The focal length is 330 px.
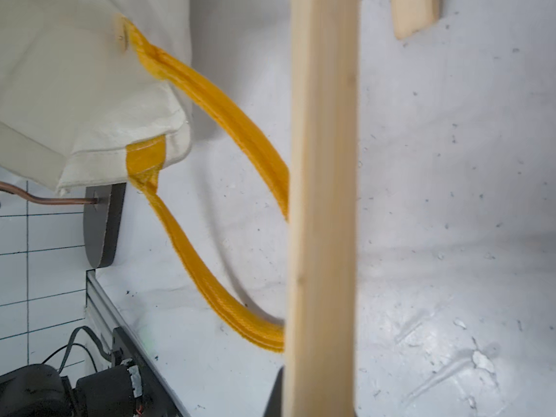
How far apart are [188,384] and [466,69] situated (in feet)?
1.193

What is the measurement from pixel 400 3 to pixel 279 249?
6.26 inches

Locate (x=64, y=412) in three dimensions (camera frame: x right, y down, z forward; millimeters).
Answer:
(-221, 199, 378)

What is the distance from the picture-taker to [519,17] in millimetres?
116

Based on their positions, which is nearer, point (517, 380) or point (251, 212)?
point (517, 380)

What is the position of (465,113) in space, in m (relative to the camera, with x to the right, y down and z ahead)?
(0.082, -0.039, 0.134)

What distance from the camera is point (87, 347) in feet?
2.269

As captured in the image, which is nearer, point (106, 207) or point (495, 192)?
point (495, 192)

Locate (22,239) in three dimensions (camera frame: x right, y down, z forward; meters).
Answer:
(-0.432, 0.047, 0.611)

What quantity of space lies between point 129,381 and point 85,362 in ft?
1.148

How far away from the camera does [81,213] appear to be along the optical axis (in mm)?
661

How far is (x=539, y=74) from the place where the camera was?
112 millimetres

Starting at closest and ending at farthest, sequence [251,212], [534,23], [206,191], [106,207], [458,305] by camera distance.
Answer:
[534,23], [458,305], [251,212], [206,191], [106,207]

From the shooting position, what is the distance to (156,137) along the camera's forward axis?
28.4 cm

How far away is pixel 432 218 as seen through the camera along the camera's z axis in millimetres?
147

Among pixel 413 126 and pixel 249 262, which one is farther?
pixel 249 262

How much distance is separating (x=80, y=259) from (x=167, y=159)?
492 mm

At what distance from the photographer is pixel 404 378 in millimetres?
162

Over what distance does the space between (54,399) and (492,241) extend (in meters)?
0.434

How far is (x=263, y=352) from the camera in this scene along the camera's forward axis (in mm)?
255

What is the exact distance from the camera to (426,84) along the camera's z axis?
14.6 centimetres

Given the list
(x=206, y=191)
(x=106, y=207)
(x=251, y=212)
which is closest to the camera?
(x=251, y=212)

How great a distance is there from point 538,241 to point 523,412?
63mm
